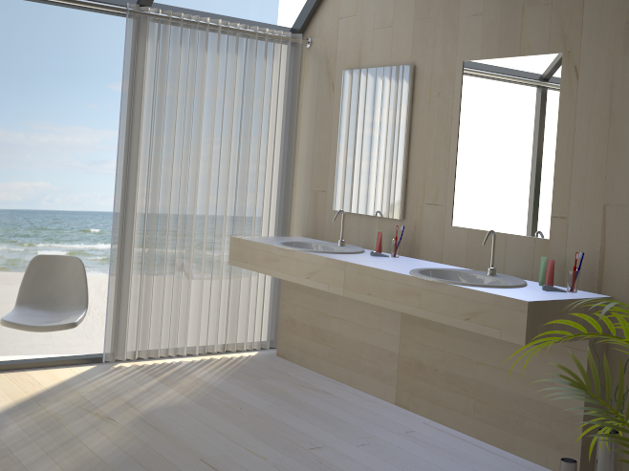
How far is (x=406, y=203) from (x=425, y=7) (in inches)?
43.2

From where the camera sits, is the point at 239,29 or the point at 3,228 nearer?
the point at 239,29

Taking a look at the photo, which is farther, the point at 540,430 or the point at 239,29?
the point at 239,29

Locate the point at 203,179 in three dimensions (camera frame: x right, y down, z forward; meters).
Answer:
(-0.68, -0.35, 5.23)

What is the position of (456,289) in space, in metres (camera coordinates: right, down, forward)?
(0.61, 0.23, 3.63)

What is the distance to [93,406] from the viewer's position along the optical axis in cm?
424

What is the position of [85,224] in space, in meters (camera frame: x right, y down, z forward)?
(-3.98, -0.19, 14.93)

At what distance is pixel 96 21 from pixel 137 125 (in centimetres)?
1052

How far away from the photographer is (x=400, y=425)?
422cm

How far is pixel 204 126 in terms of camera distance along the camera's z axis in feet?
17.1

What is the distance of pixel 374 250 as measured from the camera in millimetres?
4952

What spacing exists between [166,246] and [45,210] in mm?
10286

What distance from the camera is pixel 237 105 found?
17.4 ft

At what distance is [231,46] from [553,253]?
8.12 ft

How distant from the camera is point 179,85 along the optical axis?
5.09 metres

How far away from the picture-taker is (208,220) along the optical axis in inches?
208

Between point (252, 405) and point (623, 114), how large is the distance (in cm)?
231

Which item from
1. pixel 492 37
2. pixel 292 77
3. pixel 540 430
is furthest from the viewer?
pixel 292 77

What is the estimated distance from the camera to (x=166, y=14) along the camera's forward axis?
4976 millimetres

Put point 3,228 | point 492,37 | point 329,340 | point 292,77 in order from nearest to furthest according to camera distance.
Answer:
point 492,37 → point 329,340 → point 292,77 → point 3,228

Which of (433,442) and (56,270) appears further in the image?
(56,270)

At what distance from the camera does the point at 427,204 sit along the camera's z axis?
4.57 m

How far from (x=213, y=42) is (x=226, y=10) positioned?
34.6 ft
